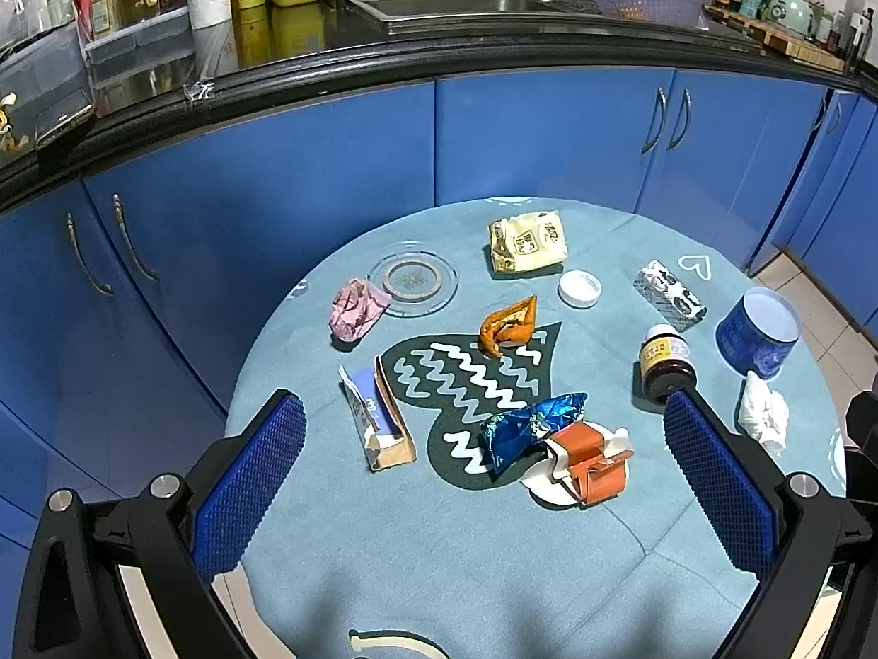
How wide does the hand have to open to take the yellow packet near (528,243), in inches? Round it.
3 in
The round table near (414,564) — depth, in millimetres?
229 mm
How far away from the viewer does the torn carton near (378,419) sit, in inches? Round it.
12 in
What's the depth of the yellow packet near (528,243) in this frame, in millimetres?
422 mm
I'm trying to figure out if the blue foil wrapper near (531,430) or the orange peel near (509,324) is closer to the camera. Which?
the blue foil wrapper
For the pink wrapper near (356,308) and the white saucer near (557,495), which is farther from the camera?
the pink wrapper
